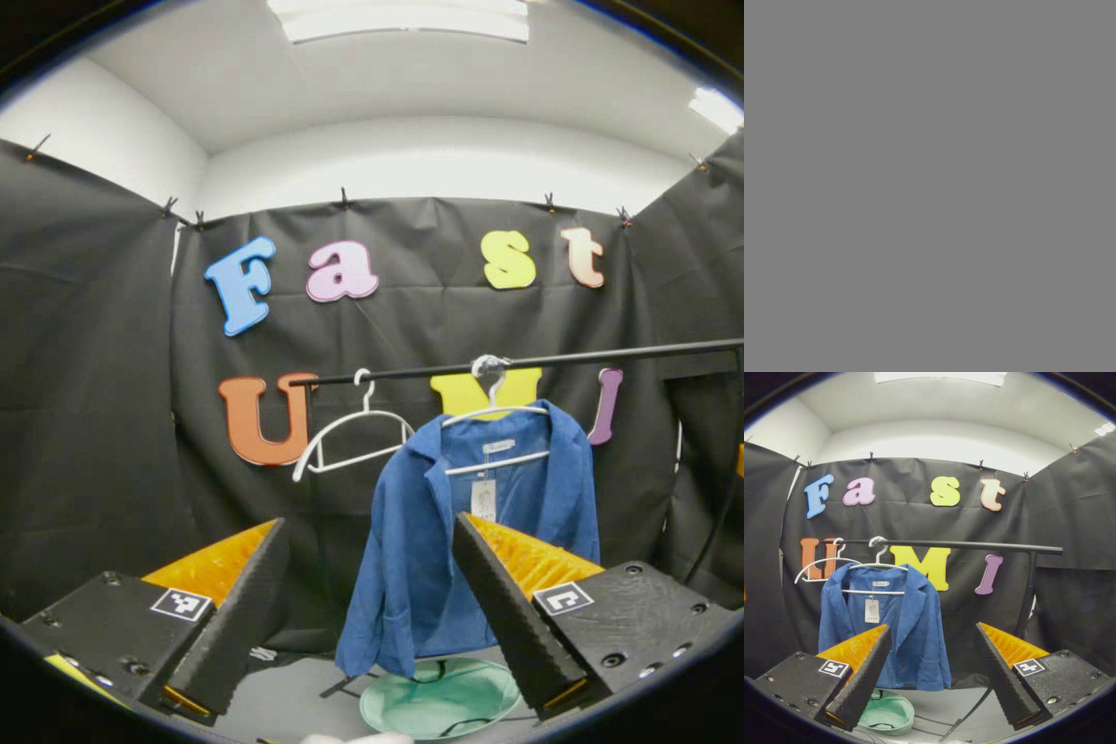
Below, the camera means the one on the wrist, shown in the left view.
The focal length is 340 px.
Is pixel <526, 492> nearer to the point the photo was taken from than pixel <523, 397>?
yep
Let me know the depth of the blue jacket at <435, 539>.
17.0 inches
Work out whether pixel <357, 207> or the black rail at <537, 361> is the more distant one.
pixel <357, 207>
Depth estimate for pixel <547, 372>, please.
34.3 inches
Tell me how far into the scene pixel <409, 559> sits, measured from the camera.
17.0 inches
